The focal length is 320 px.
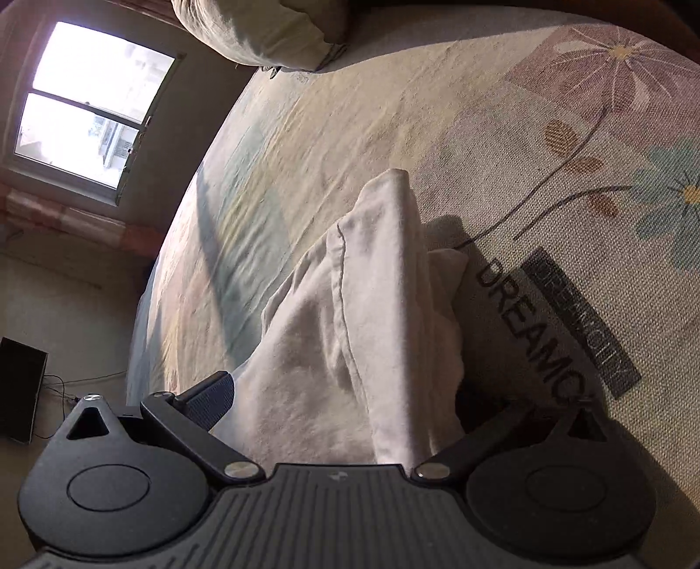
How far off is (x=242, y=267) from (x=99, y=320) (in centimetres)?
258.8

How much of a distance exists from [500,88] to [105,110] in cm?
270.8

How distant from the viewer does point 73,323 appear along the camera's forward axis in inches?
78.24

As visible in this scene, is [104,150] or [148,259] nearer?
[104,150]

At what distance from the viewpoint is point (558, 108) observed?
0.390 feet

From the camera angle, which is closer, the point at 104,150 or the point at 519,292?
the point at 519,292

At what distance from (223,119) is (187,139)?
304 millimetres

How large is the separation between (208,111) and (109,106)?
850 millimetres

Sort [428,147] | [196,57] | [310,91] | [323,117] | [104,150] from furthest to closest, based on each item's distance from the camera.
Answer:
[104,150]
[196,57]
[310,91]
[323,117]
[428,147]

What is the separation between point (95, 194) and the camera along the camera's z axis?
2.09m

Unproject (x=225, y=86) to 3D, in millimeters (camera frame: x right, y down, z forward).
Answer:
(-745, -1412, 1789)

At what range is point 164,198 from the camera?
227.3cm

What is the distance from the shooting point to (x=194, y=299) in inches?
22.17

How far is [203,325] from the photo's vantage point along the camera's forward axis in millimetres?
479

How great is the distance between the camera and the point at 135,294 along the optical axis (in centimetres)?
259.8

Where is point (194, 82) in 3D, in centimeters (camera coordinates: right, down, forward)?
(-95.9, -144.2, 171.8)

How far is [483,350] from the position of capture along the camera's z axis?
130 mm
